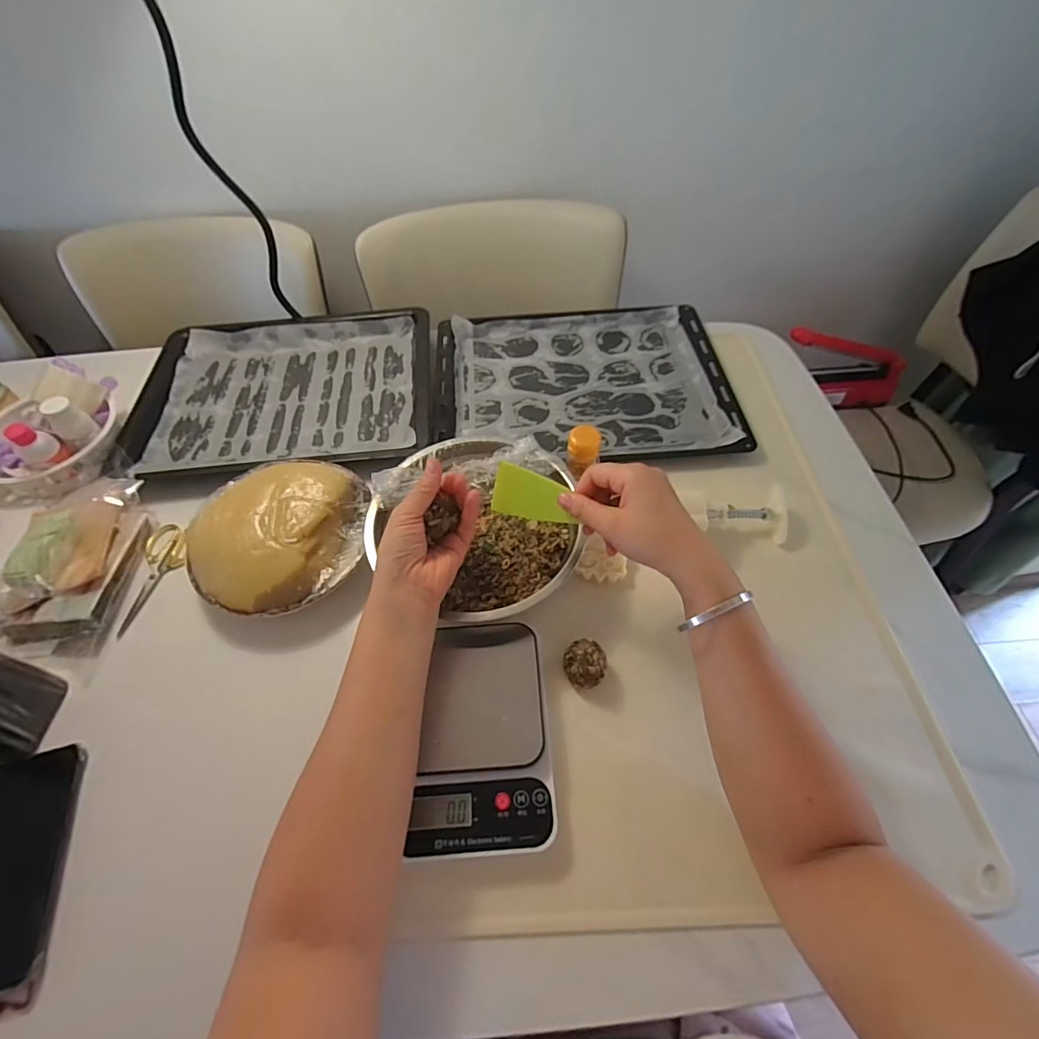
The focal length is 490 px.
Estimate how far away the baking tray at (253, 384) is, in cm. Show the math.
Endpoints: (131, 410), (431, 384)
True span ≈ 42.2 cm
Span in pixels = √((431 − 131)² + (410 − 384)²) = 301 px
Depth = focal length × true span / span in pixels = 490 × 42.2 / 301 = 68.7 cm
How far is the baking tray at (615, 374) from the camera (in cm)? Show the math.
Endpoints: (435, 398), (728, 380)
True span ≈ 41.7 cm
Span in pixels = √((728 − 435)² + (398 − 380)²) = 294 px
Depth = focal length × true span / span in pixels = 490 × 41.7 / 294 = 69.5 cm
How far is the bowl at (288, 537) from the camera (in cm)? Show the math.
Endpoints: (183, 537), (363, 537)
True span ≈ 19.6 cm
Span in pixels = 363 − 183 = 180 px
Depth = focal length × true span / span in pixels = 490 × 19.6 / 180 = 53.4 cm
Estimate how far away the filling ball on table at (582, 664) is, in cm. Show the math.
Endpoints: (584, 638), (584, 690)
True span ≈ 4.8 cm
Span in pixels = 690 − 638 = 52 px
Depth = focal length × true span / span in pixels = 490 × 4.8 / 52 = 45.2 cm
